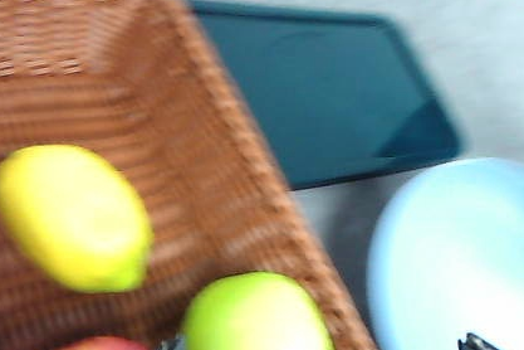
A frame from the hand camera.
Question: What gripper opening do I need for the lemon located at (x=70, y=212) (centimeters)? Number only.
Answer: 5.6

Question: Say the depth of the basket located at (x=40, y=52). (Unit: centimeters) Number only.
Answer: 33.0

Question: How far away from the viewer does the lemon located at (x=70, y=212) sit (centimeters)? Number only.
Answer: 25.3

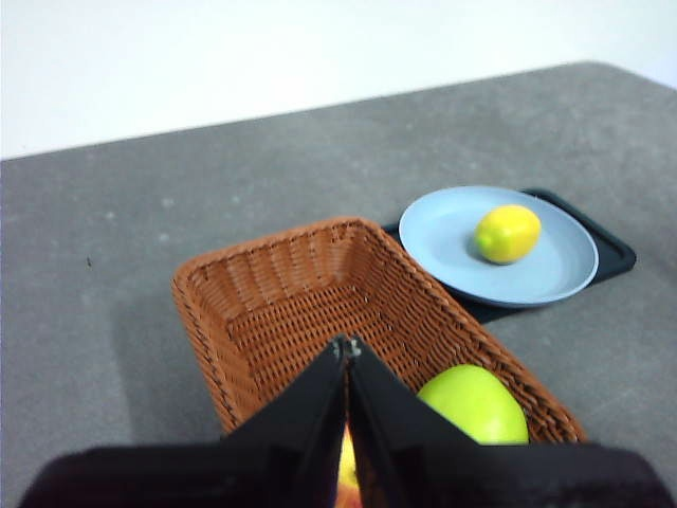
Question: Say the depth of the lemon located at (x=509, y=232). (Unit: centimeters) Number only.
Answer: 47.5

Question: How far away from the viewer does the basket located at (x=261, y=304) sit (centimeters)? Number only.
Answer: 44.3

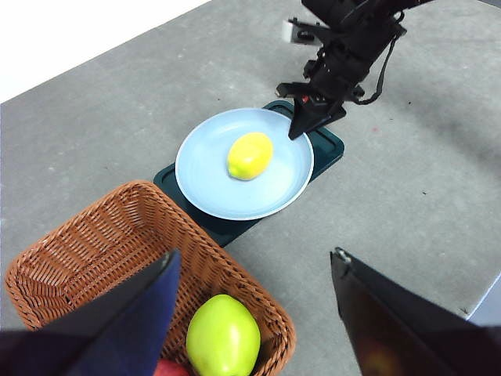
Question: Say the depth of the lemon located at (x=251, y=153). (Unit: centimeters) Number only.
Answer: 49.1

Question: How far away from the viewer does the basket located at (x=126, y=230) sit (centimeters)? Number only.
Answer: 48.0

